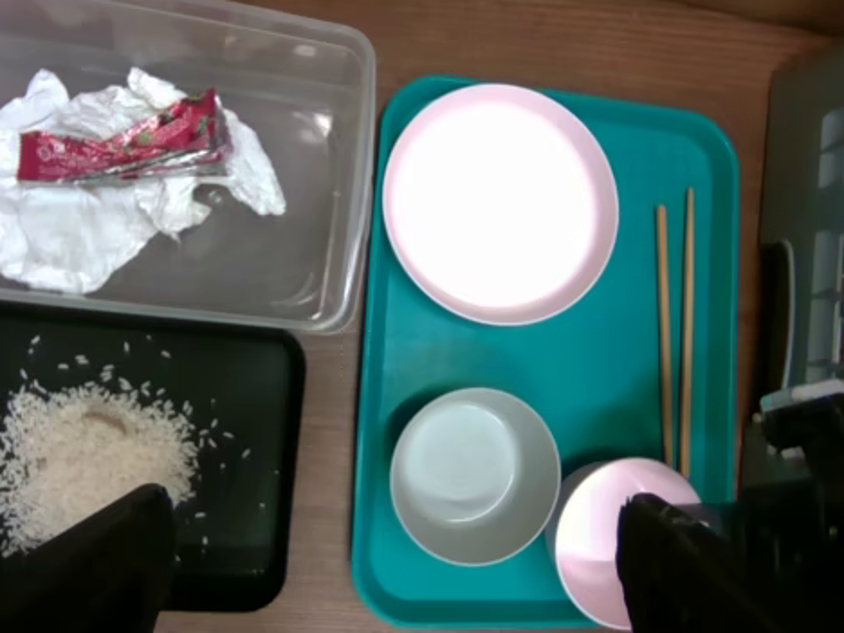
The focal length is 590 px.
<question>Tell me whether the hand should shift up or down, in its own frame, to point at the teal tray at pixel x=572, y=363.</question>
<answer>down</answer>
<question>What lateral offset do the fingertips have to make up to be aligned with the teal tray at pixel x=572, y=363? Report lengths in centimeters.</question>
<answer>right by 13.6 centimeters</answer>
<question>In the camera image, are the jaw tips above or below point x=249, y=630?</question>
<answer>above</answer>
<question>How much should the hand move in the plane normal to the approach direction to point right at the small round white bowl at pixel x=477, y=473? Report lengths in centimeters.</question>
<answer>right by 5.7 centimeters; down by 23.5 centimeters</answer>
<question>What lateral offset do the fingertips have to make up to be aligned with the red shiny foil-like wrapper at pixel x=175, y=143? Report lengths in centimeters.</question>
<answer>left by 15.0 centimeters</answer>
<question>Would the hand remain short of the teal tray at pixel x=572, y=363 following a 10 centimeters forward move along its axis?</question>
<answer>yes</answer>
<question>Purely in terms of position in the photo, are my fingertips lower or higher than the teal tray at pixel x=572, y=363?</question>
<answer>lower</answer>
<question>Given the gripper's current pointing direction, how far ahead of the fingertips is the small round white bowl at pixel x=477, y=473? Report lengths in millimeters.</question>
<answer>roughly 275 millimeters</answer>
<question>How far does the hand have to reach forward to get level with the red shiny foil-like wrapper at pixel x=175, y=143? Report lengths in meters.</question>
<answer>roughly 0.324 meters</answer>
